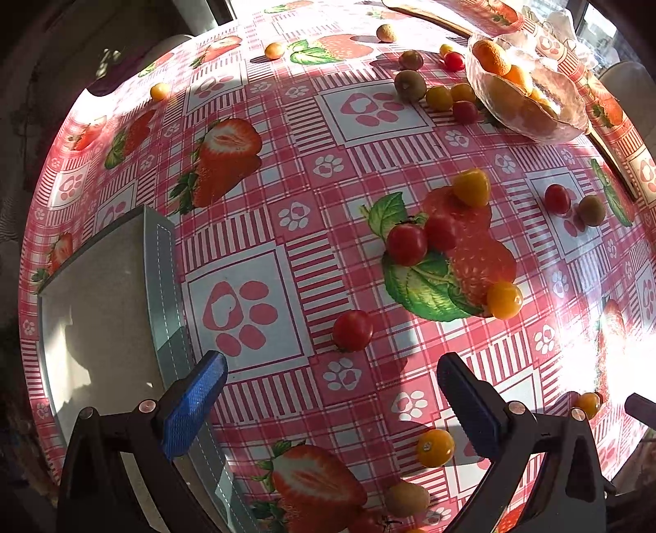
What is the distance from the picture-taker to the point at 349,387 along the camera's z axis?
0.127 meters

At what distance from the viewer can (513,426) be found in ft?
0.173

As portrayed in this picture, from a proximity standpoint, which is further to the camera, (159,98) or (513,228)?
(159,98)

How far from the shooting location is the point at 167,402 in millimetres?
67

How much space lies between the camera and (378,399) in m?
0.124

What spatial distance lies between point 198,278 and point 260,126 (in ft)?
0.413

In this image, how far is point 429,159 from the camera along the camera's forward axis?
148mm

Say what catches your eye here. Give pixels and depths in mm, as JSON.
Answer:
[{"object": "counter", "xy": [287, 123], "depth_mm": 166}, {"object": "red tomato", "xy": [353, 330], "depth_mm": 118}]

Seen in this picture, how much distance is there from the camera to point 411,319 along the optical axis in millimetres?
130

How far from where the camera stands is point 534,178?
137mm

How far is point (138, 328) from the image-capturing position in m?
0.144

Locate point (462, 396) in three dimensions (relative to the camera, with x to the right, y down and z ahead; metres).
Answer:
(0.050, 0.045, 0.080)

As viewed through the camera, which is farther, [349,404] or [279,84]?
[279,84]

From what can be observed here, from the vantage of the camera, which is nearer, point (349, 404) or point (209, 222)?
point (349, 404)

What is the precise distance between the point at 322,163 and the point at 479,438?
6.65 inches

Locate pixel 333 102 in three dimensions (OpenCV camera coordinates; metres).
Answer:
(0.003, -0.141, 0.166)

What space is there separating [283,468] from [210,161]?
22.1 cm

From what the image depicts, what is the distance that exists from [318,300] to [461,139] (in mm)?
156
